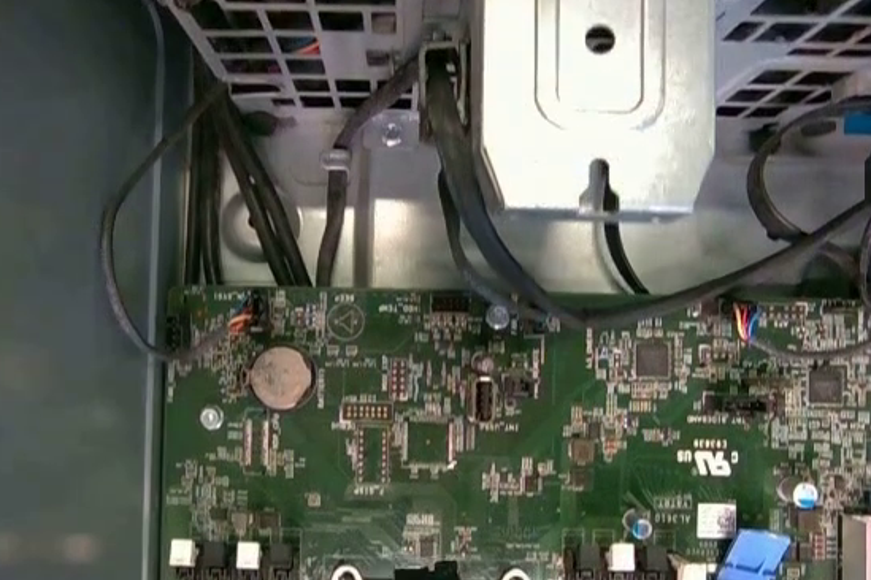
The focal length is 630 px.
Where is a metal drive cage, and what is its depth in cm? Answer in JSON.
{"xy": [602, 92], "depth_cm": 12.8}
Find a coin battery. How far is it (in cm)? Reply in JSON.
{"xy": [280, 373], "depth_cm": 20.4}
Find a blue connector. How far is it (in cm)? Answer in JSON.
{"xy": [752, 571], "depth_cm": 20.3}
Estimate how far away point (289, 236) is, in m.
0.22
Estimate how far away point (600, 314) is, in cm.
19.7
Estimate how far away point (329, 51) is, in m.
0.17
